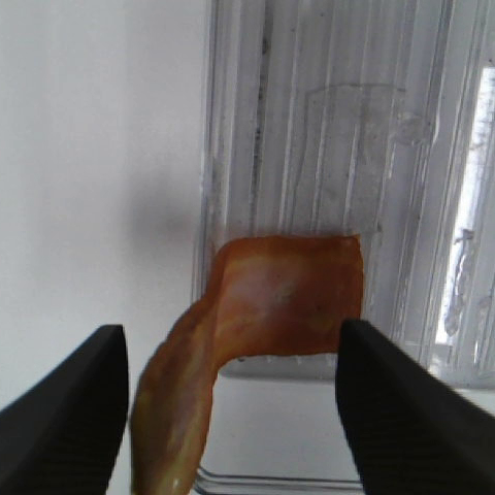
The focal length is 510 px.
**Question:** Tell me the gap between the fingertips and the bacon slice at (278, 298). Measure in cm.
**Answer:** ~5.7 cm.

